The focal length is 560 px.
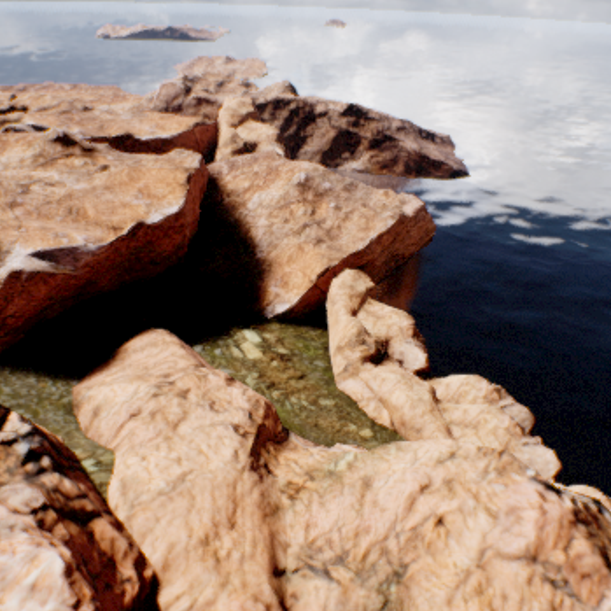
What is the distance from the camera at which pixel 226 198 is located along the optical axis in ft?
217

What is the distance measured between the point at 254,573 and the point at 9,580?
30.2ft

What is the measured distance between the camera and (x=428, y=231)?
200 ft

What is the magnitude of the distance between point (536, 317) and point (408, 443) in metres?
32.3

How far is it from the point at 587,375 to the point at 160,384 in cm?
3579

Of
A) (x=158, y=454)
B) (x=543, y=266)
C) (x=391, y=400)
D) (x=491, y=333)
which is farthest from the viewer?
(x=543, y=266)

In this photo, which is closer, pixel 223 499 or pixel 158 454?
pixel 223 499

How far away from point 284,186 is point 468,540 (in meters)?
48.1

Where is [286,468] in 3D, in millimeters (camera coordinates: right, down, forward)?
(-1005, 8292, 28764)

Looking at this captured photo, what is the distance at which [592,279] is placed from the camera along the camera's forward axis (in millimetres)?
62834

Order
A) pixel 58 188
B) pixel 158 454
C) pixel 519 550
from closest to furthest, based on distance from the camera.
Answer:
pixel 519 550, pixel 158 454, pixel 58 188

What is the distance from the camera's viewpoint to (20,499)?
20.3m

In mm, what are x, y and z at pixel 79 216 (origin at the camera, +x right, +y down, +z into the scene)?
(-18567, -7369, 45440)

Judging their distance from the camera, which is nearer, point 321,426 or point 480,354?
point 321,426

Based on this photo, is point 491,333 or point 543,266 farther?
point 543,266

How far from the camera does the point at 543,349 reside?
50762 mm

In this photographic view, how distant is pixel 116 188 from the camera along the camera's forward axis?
48.8m

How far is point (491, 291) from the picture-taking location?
195 ft

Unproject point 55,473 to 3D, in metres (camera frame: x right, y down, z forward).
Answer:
(-9.98, 6.67, 22.19)

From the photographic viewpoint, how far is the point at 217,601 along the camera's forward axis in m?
21.5

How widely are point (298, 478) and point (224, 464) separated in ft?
12.4

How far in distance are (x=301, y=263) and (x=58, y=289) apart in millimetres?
22136

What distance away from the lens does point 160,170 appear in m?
51.5
